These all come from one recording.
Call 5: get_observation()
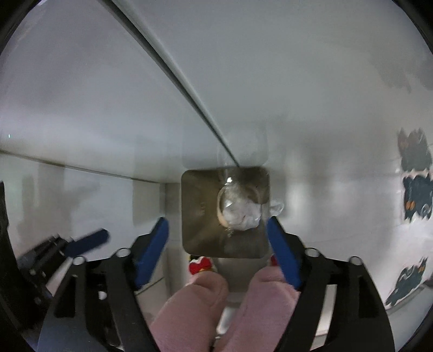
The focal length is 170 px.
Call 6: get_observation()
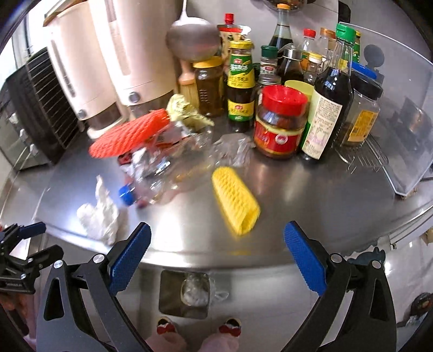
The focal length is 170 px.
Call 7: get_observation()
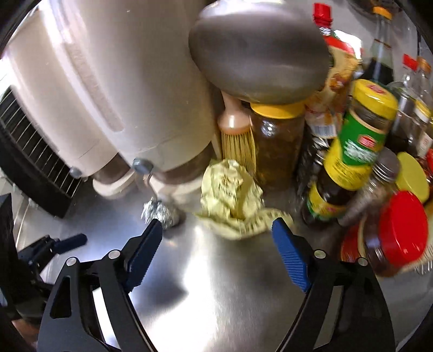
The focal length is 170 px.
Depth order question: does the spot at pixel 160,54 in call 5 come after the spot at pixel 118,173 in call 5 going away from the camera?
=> Nope
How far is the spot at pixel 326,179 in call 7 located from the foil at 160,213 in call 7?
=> 20.2 cm
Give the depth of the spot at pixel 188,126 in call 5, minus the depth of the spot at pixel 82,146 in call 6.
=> -22.4 cm
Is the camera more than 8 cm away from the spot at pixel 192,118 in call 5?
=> Yep
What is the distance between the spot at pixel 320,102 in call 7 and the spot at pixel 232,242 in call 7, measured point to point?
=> 19.8 cm
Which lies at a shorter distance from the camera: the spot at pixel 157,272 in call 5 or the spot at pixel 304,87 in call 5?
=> The spot at pixel 304,87 in call 5
